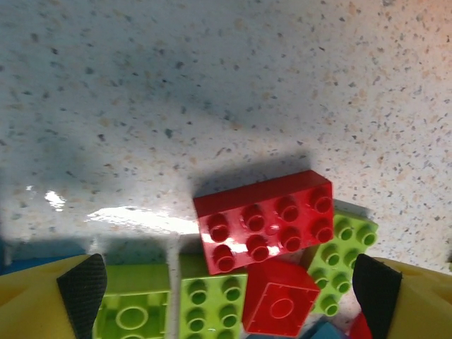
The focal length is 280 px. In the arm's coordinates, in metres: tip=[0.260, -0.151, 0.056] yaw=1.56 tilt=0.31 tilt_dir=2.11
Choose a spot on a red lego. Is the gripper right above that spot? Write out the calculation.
Red lego: pixel (255, 222)
Going straight down, the gripper lands at: (214, 232)
Gap right in the picture: about 0.019 m
Gap up in the picture: about 0.001 m
Picture right, in the arm's axes = (cos(yaw), sin(yaw)) = (cos(1.56), sin(1.56)) = (0.011, 1.000)
Picture up, in the arm's axes = (-sin(yaw), cos(yaw)) = (-1.000, 0.011)
Move = gap right * picture right + gap up * picture up = 0.019 * (0.011, 1.000) + 0.001 * (-1.000, 0.011) = (-0.001, 0.019) m
Goal = tip + move = (0.260, -0.151) + (-0.001, 0.019) = (0.259, -0.132) m
Distance to move = sqrt((-0.001)^2 + 0.019^2) = 0.019 m
Lined up (within 0.02 m)? 0.019 < 0.02, so yes
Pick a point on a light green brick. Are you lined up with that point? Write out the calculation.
Light green brick: pixel (212, 299)
Going straight down, the gripper lands at: (214, 232)
Gap right in the picture: about -0.001 m
Gap up in the picture: about -0.039 m
Picture right, in the arm's axes = (cos(yaw), sin(yaw)) = (cos(1.56), sin(1.56)) = (0.011, 1.000)
Picture up, in the arm's axes = (-sin(yaw), cos(yaw)) = (-1.000, 0.011)
Move = gap right * picture right + gap up * picture up = -0.001 * (0.011, 1.000) + (-0.039) * (-1.000, 0.011) = (0.039, -0.001) m
Goal = tip + move = (0.260, -0.151) + (0.039, -0.001) = (0.299, -0.152) m
Distance to move = sqrt(0.039^2 + (-0.001)^2) = 0.039 m
Lined up (within 0.02 m)? 0.039 >= 0.02, so no
